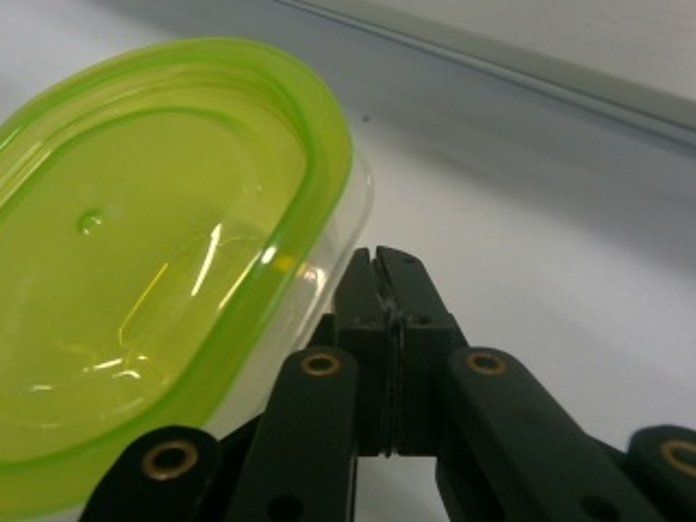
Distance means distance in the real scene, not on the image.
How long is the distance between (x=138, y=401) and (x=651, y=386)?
13.5 centimetres

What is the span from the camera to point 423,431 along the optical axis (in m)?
0.079

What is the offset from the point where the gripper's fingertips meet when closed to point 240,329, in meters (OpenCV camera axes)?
(-0.036, 0.014, 0.025)

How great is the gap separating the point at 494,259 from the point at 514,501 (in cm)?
10.0

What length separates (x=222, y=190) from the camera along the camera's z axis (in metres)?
0.172

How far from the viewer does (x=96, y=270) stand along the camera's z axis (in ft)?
0.536

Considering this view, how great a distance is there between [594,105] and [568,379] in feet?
0.306

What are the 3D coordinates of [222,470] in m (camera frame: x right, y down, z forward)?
(-0.015, 0.025, 0.056)

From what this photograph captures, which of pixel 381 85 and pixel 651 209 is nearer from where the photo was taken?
pixel 651 209

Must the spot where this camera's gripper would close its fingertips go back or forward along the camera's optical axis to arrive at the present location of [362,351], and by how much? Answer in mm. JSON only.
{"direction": "back", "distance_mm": 33}

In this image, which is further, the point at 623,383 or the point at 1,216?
the point at 1,216

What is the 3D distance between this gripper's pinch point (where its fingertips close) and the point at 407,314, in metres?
0.031

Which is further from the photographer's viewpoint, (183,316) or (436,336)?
(183,316)

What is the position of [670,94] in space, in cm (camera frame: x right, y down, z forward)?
(9.6, -5.0, 14.3)

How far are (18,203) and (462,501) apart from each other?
19.6 centimetres

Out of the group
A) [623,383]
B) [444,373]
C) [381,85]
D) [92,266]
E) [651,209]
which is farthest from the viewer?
[381,85]

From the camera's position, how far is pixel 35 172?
0.191m

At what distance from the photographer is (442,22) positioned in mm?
173

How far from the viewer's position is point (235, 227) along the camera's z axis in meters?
0.164

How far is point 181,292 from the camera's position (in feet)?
0.503

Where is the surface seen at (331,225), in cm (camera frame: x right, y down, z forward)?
(-0.6, -1.2, 15.7)

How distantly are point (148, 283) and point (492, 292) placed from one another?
0.366 feet

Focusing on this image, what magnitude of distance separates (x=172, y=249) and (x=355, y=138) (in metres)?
0.077

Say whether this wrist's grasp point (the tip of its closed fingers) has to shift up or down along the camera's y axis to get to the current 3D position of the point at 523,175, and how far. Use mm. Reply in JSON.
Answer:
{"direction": "up", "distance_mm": 34}

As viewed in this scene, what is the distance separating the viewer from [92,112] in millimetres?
203

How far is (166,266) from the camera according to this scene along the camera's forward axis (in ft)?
0.527

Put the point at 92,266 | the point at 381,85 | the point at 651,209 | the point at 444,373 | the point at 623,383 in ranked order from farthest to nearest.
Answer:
the point at 381,85 > the point at 92,266 > the point at 651,209 > the point at 623,383 > the point at 444,373
